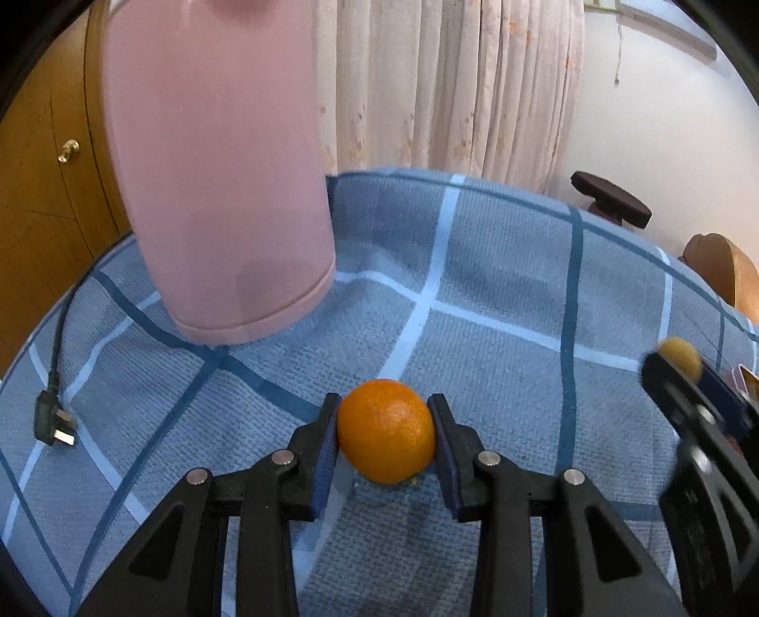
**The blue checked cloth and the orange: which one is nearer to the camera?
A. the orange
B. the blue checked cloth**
A.

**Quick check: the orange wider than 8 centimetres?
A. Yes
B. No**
B.

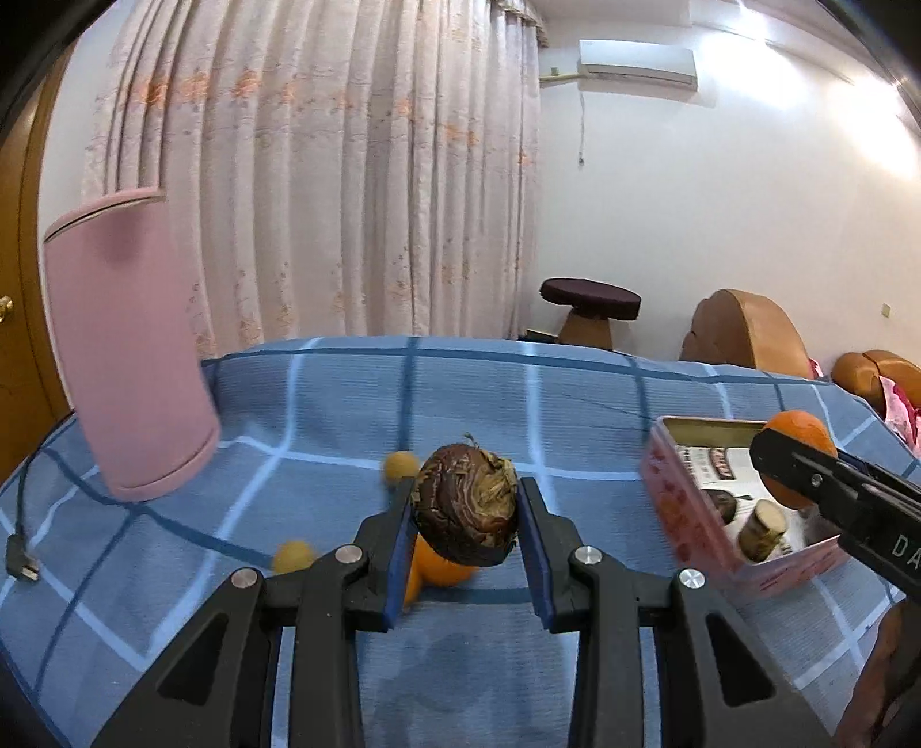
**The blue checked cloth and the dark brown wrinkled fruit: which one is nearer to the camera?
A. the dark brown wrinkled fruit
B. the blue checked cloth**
A.

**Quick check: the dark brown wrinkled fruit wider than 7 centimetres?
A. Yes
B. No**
B.

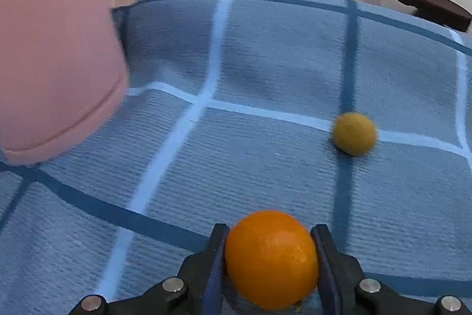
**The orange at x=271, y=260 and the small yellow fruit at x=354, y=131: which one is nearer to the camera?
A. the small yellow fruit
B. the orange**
B.

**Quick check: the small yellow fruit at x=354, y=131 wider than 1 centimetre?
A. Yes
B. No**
A.

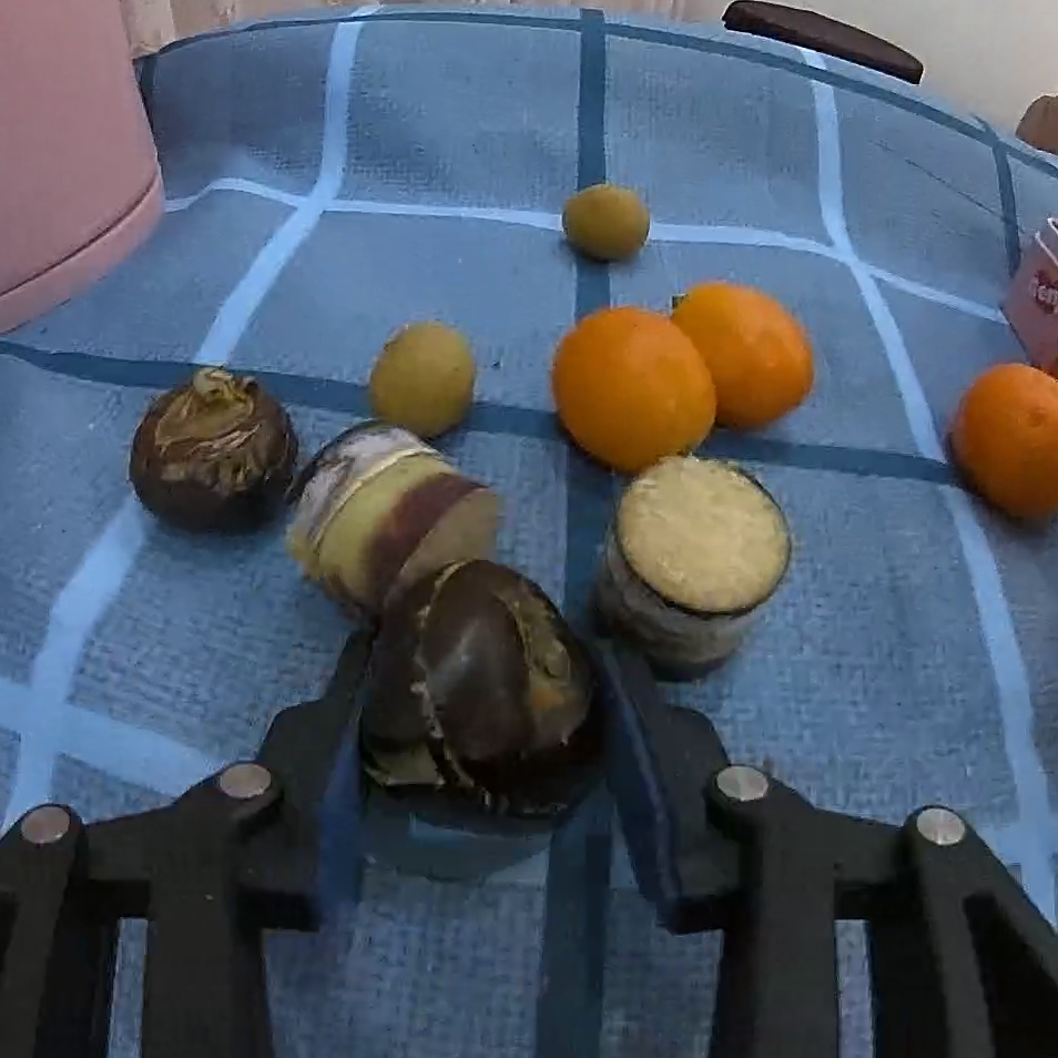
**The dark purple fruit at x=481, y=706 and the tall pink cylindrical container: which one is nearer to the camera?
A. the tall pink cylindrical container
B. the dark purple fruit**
B.

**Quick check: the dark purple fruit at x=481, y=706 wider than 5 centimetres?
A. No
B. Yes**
A.

